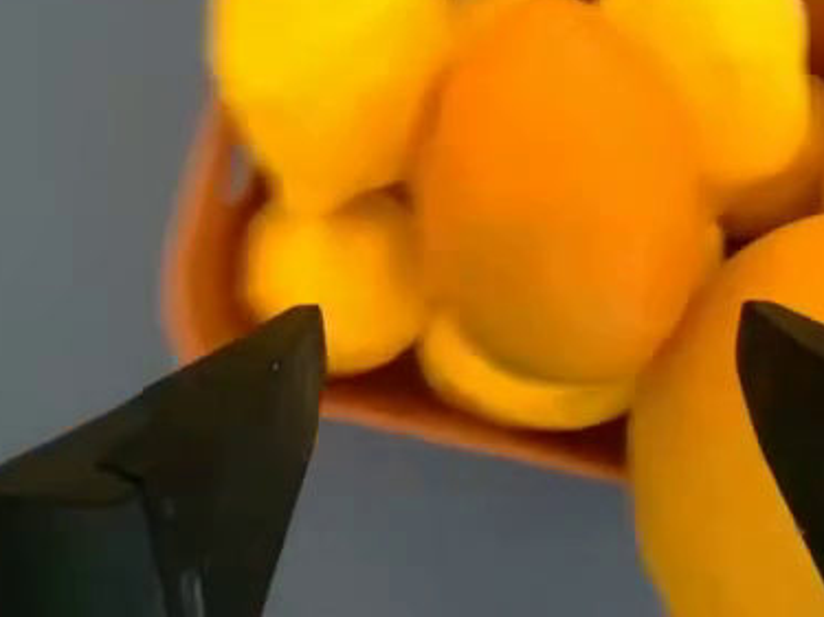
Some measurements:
If the robot clears objects from right to left in the image, which does it pick first, the orange fruit near <570, 231> or the yellow lemon near <335, 260>? Format: JSON
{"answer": "the orange fruit"}
To slide the yellow lemon near <335, 260> away from the orange fruit near <570, 231>, which way should I push it, left or right, from the camera's view? Format: JSON
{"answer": "left"}
